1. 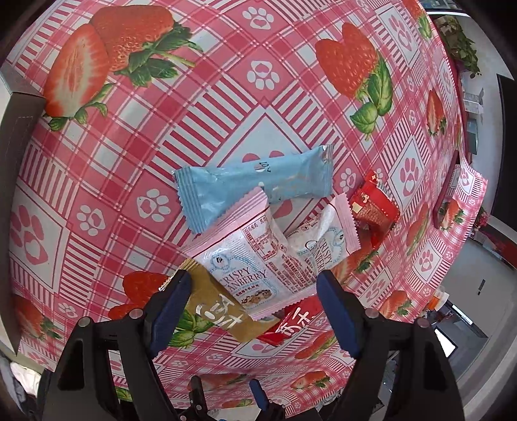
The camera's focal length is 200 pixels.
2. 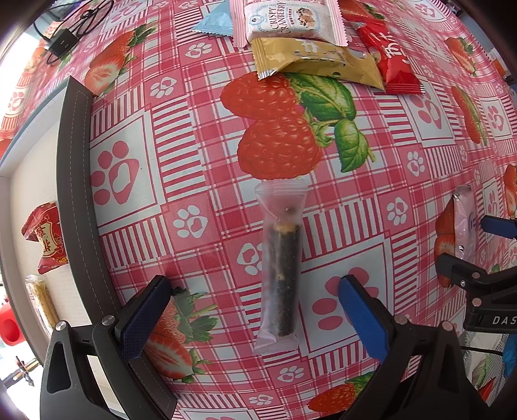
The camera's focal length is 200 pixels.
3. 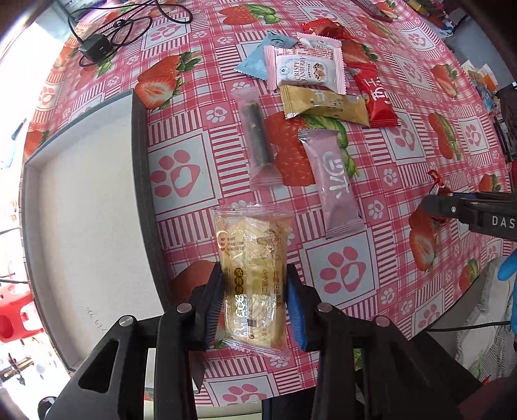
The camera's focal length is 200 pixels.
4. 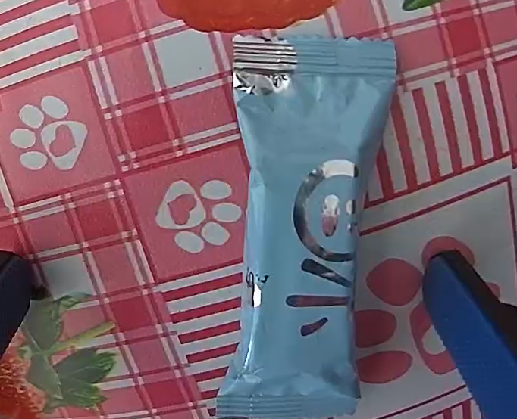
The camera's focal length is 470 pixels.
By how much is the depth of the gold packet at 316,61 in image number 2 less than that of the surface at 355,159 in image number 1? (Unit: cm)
3.7 centimetres.
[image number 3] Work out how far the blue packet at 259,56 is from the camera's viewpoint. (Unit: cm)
15.2 centimetres.
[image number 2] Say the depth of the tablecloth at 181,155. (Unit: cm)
13.1 centimetres.
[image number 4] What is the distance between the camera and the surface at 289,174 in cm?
11.6 centimetres.
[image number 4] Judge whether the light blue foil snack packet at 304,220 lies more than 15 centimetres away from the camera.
No.
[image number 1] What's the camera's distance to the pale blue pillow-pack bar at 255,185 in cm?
11.8 centimetres.
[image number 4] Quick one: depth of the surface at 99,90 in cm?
12.4 centimetres.
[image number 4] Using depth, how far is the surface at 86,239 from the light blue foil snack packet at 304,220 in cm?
6.6 centimetres.
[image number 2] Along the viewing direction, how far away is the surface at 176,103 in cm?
12.9 centimetres.
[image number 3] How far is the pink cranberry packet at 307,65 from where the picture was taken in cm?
14.1 centimetres.
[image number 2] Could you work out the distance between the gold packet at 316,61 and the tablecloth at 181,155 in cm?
12.5 centimetres.
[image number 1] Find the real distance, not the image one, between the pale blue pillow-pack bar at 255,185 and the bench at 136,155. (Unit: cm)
7.3 centimetres.
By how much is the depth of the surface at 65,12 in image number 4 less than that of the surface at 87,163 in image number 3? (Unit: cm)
3.1 centimetres.
